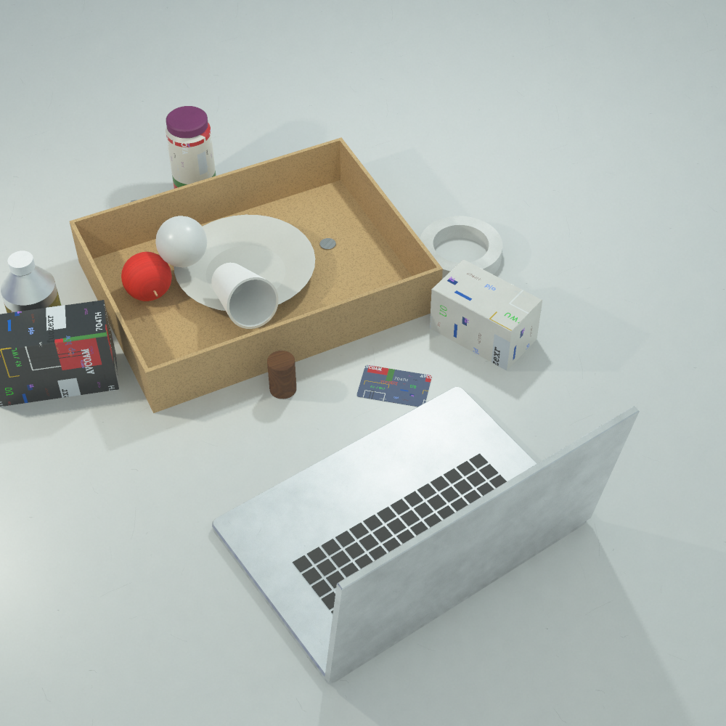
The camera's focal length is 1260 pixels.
What is the distance between the camera and the cylinder at <282, 374>? (in metres) Tell me briefly.
I'd say 1.53 metres.
What is the Euclidean distance between the cylinder at <282, 374> and the cup at <247, 298>? (in metres) Tell me briefly.
About 0.16 metres.
Tell me the distance between the ball at <181, 241> and the surface at <433, 496>. (in metres) Tell me briefly.
They're about 0.47 metres apart.
the depth at the surface at <285, 610>? (in metres) Tell me briefly.
Approximately 1.35 metres.
What's the depth to the cup at <247, 298>? (in metres) Tell me briefly.
Approximately 1.64 metres.
distance from the coin at <327, 244> to the surface at <54, 14>? (in metres) Tell me briefly.
About 0.75 metres, straight-line.
Depth check: is the surface at <556, 266> in front of the surface at <54, 14> from the camera's point of view? Yes or no?
Yes.
Please compute the straight-line distance between the surface at <659, 327> and the surface at <533, 308>. (in metres) Tell me briefly.
approx 0.19 metres
